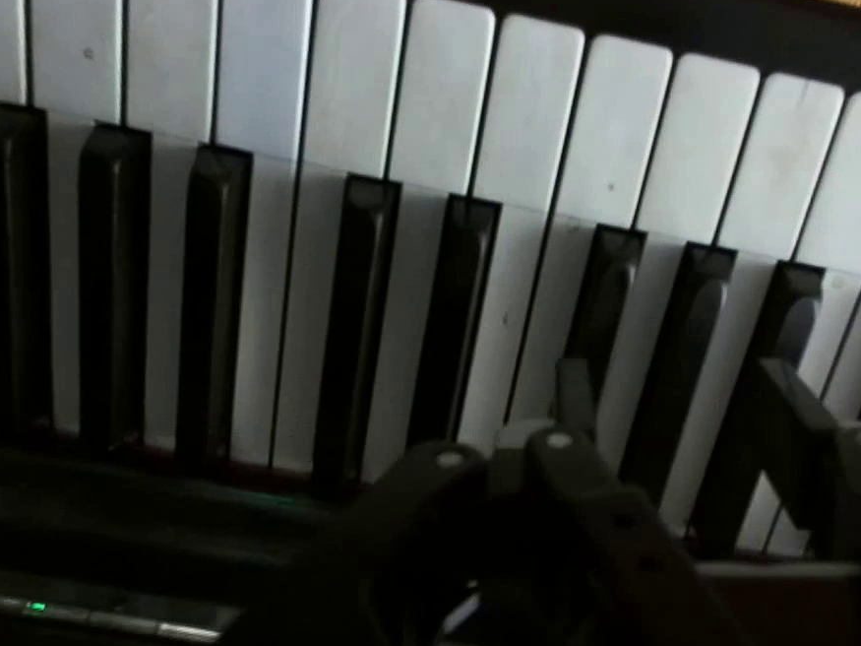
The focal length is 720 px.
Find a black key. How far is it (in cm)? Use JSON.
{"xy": [371, 195], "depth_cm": 20.0}
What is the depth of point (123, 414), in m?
0.218
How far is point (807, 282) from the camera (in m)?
0.205
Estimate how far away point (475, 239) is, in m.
0.201
